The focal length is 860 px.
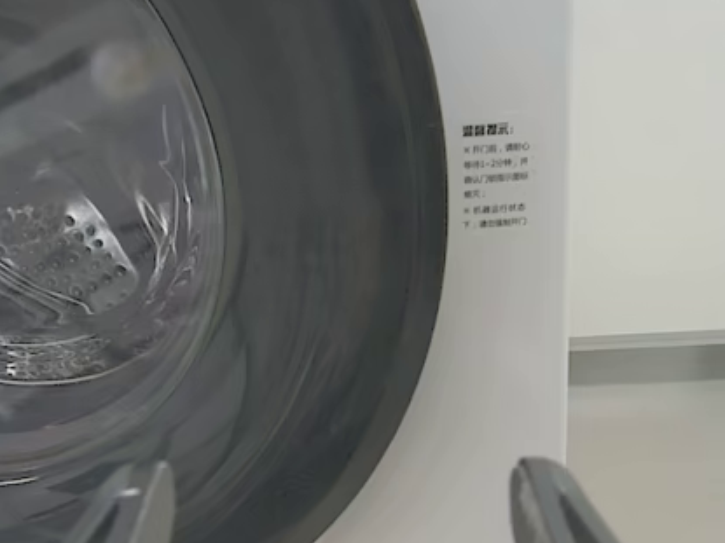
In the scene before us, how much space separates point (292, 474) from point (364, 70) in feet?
0.631

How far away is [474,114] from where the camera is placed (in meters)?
0.403

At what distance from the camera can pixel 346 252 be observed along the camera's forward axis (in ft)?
1.319

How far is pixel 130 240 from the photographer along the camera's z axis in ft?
1.494

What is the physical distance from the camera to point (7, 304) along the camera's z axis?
47.5 cm

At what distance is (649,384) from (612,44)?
0.453 m

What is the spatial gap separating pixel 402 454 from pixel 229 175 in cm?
16.8

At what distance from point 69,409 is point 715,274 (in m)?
0.870

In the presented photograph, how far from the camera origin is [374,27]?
14.52 inches

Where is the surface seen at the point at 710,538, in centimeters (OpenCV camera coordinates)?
(35.9, 27.1, 85.2)

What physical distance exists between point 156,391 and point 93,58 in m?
0.157

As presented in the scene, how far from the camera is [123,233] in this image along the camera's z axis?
455 mm

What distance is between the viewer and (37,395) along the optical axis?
0.464 meters

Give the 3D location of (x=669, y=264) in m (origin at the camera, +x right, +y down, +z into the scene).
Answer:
(0.379, -0.007, 1.091)

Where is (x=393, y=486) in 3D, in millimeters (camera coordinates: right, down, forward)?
(17, 116, 461)

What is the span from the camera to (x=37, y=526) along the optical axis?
438 mm

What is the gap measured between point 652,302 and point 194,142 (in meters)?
0.827

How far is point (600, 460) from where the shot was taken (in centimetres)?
101.8
